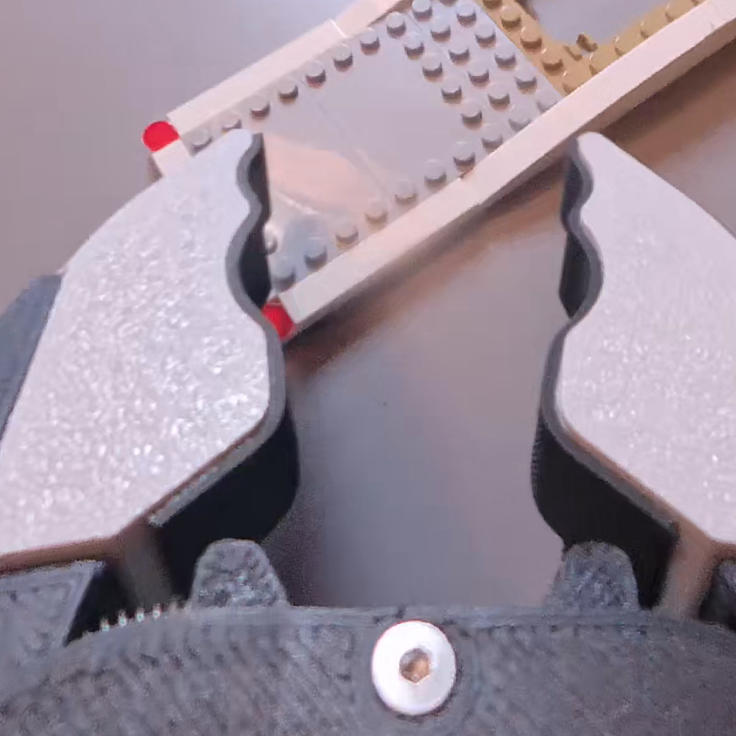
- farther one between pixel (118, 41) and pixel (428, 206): Pixel (118, 41)
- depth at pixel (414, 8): 16.3 cm
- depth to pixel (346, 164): 16.1 cm
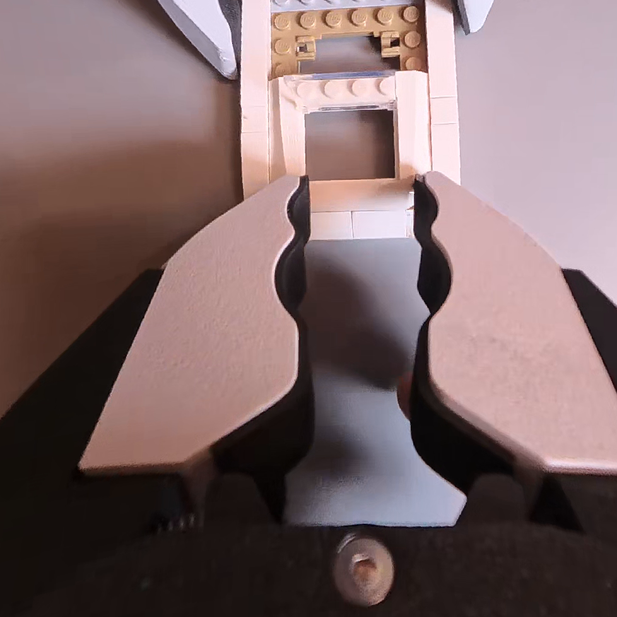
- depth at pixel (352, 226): 15.0 cm
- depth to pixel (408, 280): 15.5 cm
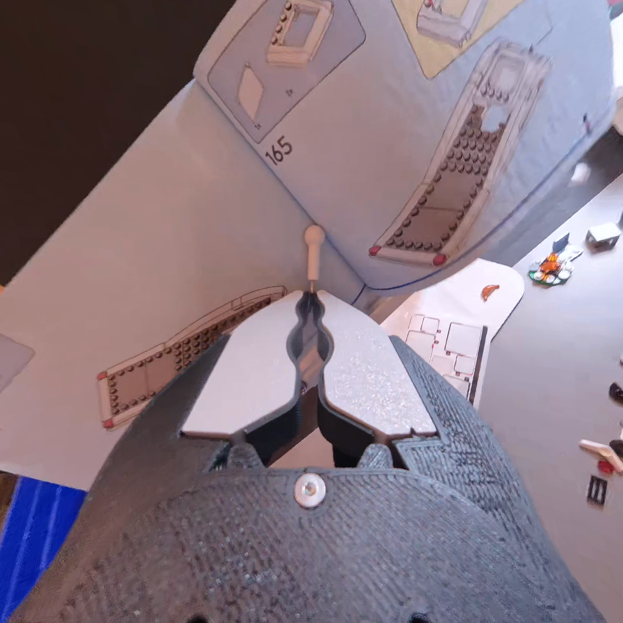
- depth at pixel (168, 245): 11.1 cm
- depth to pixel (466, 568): 4.1 cm
